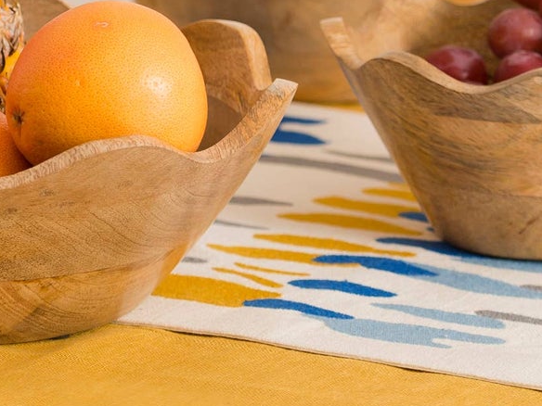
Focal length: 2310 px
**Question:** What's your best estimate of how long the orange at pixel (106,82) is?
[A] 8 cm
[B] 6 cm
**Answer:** [A] 8 cm

